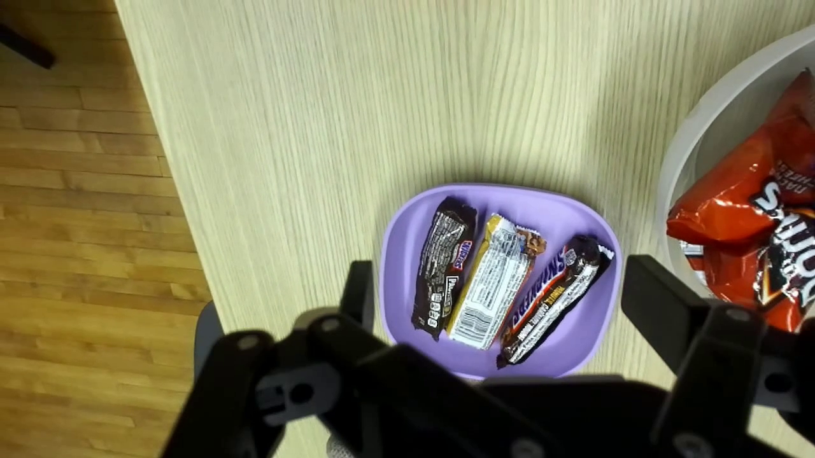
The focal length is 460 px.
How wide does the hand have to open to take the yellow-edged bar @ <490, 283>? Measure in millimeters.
Around 40mm across.
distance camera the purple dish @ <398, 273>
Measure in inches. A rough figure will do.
The depth is 16in.
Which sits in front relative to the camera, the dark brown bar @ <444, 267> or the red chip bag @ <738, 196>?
That would be the red chip bag.
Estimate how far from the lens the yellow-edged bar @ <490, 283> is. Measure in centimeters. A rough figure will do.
I'd estimate 37cm.
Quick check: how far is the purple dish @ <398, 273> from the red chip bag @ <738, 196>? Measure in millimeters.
Looks like 249mm.
